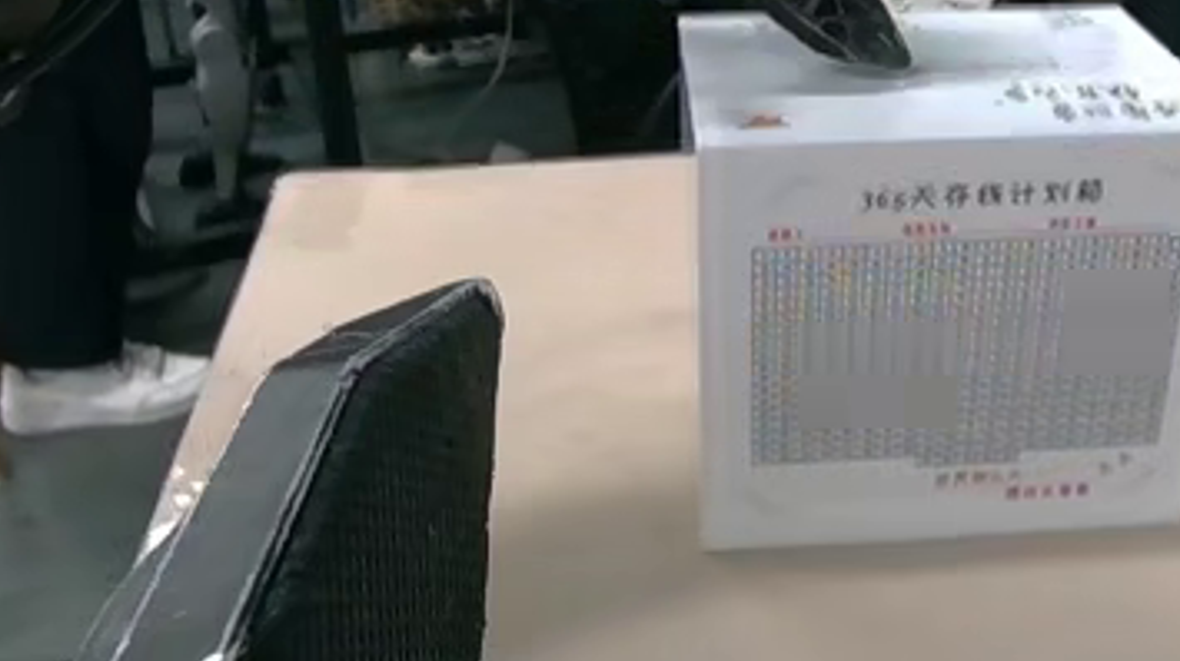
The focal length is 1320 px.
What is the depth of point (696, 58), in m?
0.432
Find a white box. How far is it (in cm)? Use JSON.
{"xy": [962, 257], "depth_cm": 40.6}
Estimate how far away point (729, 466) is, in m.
0.427
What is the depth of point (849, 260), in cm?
40.7
